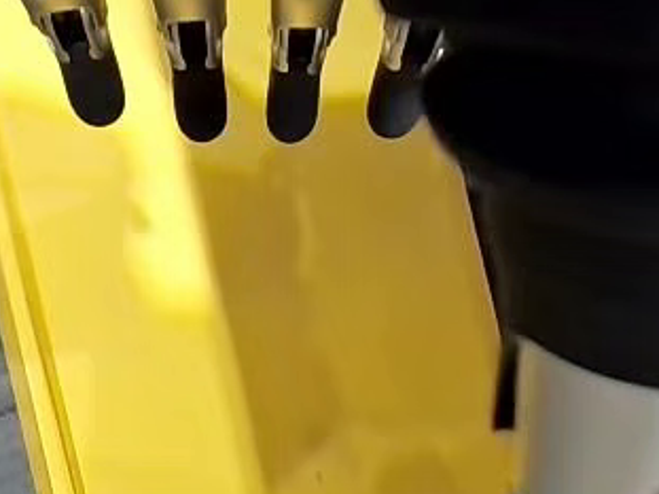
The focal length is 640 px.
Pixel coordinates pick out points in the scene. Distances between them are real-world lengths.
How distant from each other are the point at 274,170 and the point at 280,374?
143 mm

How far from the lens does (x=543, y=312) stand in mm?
64

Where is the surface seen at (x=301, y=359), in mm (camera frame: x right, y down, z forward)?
(-19, 79, 442)

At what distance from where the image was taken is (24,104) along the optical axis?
1.128 ft

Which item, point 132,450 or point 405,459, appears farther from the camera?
point 405,459

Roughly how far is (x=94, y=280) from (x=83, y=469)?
0.105 metres

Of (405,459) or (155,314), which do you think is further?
(405,459)

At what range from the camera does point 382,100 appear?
0.530 ft

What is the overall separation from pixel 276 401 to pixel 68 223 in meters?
0.177

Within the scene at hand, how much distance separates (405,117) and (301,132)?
0.120 ft

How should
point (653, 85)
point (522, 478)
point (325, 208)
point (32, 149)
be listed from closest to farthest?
point (653, 85) < point (522, 478) < point (32, 149) < point (325, 208)

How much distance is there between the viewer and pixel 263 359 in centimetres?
42.0

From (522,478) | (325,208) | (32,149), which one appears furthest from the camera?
(325,208)

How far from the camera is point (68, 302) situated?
0.343 meters

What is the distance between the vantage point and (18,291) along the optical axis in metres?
0.323

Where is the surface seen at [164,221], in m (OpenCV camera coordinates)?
(-0.102, -0.016, 0.387)

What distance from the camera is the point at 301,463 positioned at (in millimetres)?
426

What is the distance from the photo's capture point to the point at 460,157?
0.221ft

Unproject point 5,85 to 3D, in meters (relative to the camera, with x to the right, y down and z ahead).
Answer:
(-0.177, -0.088, 0.339)

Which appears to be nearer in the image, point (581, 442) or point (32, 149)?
point (581, 442)

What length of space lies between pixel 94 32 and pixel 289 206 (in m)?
0.321

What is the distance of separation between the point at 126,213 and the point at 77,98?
8.55 inches

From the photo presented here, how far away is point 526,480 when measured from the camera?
0.072 meters
